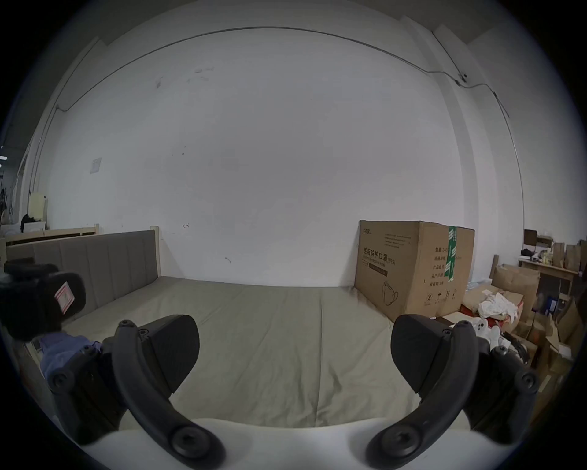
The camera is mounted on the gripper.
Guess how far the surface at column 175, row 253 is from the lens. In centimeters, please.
It's 109.8cm away.
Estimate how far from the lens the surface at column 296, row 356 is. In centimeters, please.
Somewhere near 48.7cm.
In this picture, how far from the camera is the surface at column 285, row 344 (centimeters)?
Looks like 55.2cm.
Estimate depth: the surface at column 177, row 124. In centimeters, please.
101.9cm, roughly.
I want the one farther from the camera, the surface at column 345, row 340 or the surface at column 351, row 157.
I'd go with the surface at column 351, row 157.
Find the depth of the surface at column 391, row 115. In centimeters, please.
Around 112.1cm.
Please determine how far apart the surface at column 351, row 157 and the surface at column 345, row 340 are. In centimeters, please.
It comes to 115.1cm.
